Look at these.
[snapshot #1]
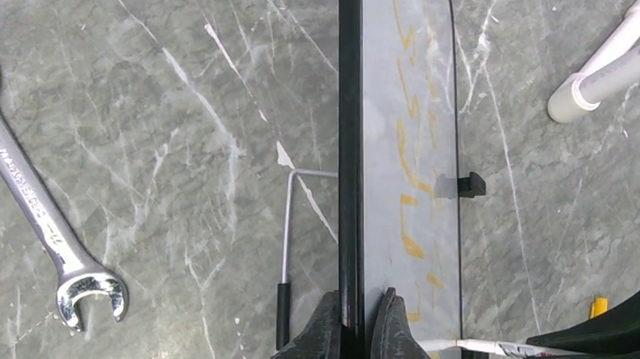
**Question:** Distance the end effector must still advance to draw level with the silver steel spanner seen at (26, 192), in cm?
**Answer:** 15.4

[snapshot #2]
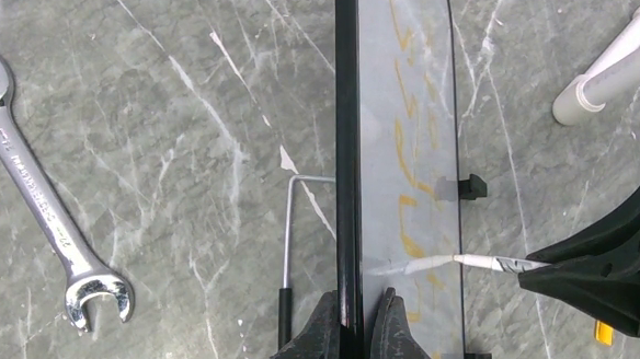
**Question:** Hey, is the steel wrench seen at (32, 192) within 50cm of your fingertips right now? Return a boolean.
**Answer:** true

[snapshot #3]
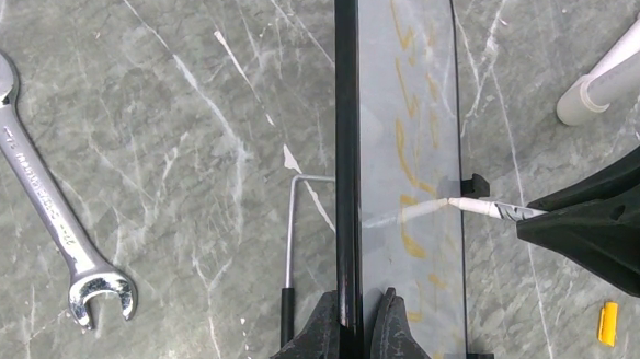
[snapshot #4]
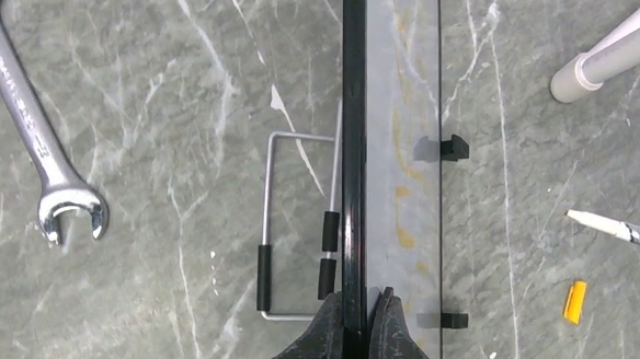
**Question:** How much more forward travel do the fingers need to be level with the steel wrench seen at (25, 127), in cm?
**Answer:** 19.3

